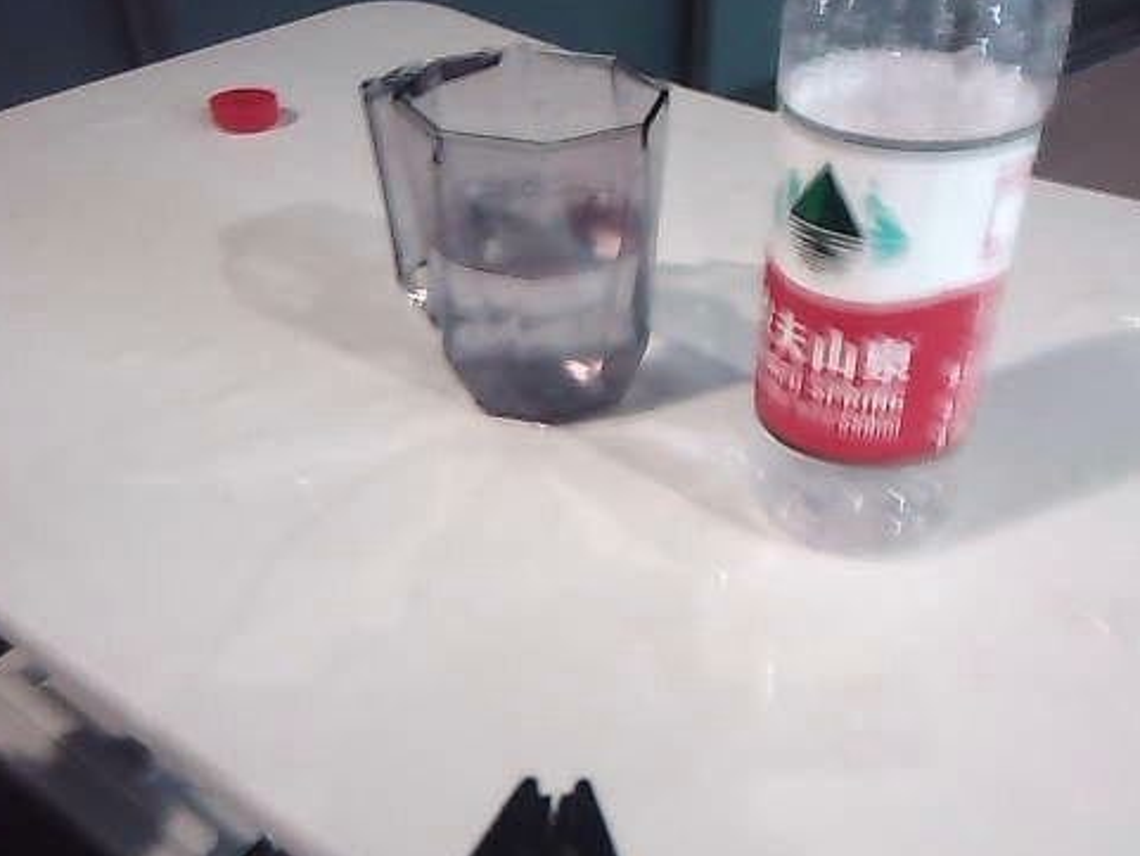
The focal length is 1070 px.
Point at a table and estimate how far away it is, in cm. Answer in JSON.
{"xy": [1034, 740], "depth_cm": 26.4}
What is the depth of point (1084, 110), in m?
2.744
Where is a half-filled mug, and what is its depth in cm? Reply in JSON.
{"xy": [532, 231], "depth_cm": 31.0}
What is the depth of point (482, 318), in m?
0.332
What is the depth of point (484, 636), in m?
0.287
